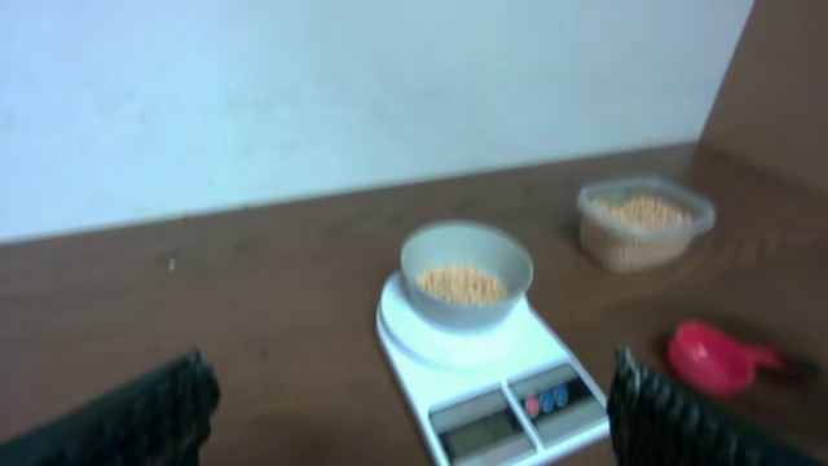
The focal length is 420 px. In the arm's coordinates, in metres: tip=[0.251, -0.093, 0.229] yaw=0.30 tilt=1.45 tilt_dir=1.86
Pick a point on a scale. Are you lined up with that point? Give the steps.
Scale: pixel (507, 400)
Where the gripper would land if lowered straight down: below the picture
Gap right in the picture ≈ 0.084 m
Gap up in the picture ≈ 0.148 m
Picture right, in the arm's axes = (cos(yaw), sin(yaw)) = (cos(0.30), sin(0.30)) = (0.955, 0.296)
Picture up, in the arm's axes = (-sin(yaw), cos(yaw)) = (-0.296, 0.955)
Move = gap right · picture right + gap up · picture up = 0.084 · (0.955, 0.296) + 0.148 · (-0.296, 0.955) = (0.036, 0.166) m
Goal = tip + move = (0.251, -0.093) + (0.036, 0.166) = (0.287, 0.073) m
Length of the move = √(0.036² + 0.166²) = 0.170 m
Lined up (within 0.02 m)? 0.170 ≥ 0.02, so no
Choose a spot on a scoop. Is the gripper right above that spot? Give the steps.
Scoop: pixel (714, 360)
Where the gripper would land if lowered straight down: below the picture
Gap right in the picture ≈ 0.291 m
Gap up in the picture ≈ 0.201 m
Picture right, in the arm's axes = (cos(yaw), sin(yaw)) = (cos(0.30), sin(0.30)) = (0.955, 0.296)
Picture up, in the arm's axes = (-sin(yaw), cos(yaw)) = (-0.296, 0.955)
Move = gap right · picture right + gap up · picture up = 0.291 · (0.955, 0.296) + 0.201 · (-0.296, 0.955) = (0.218, 0.278) m
Goal = tip + move = (0.251, -0.093) + (0.218, 0.278) = (0.469, 0.185) m
Length of the move = √(0.218² + 0.278²) = 0.353 m
Lined up (within 0.02 m)? 0.353 ≥ 0.02, so no
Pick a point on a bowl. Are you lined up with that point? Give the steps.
Bowl: pixel (456, 241)
Where the gripper would land if lowered straight down: below the picture
Gap right in the picture ≈ 0.050 m
Gap up in the picture ≈ 0.297 m
Picture right, in the arm's axes = (cos(yaw), sin(yaw)) = (cos(0.30), sin(0.30)) = (0.955, 0.296)
Picture up, in the arm's axes = (-sin(yaw), cos(yaw)) = (-0.296, 0.955)
Move = gap right · picture right + gap up · picture up = 0.050 · (0.955, 0.296) + 0.297 · (-0.296, 0.955) = (-0.040, 0.298) m
Goal = tip + move = (0.251, -0.093) + (-0.040, 0.298) = (0.211, 0.205) m
Length of the move = √((-0.040)² + 0.298²) = 0.301 m
Lined up (within 0.02 m)? 0.301 ≥ 0.02, so no
